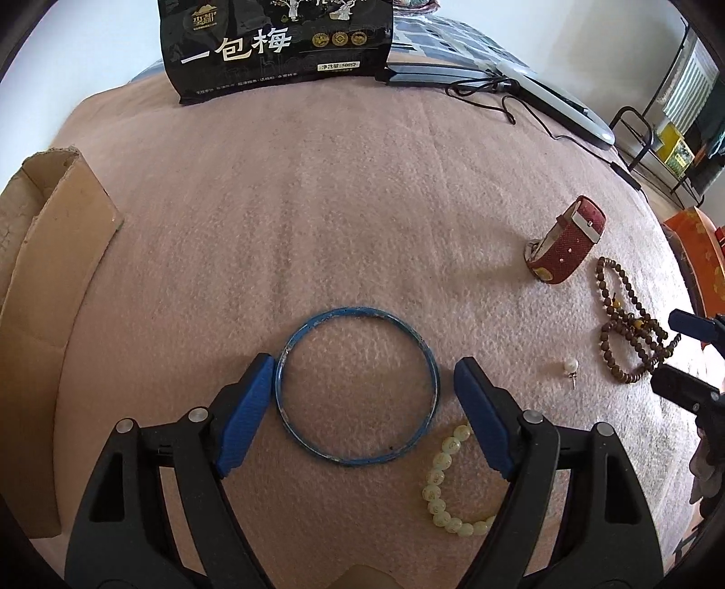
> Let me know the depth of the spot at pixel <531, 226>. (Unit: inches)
Looks like 6.5 inches.
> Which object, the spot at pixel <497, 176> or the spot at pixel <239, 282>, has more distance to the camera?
The farther one is the spot at pixel <497, 176>.
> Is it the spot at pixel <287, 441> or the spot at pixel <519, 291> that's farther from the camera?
The farther one is the spot at pixel <519, 291>.
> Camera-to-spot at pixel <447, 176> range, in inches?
6.9 inches, roughly.
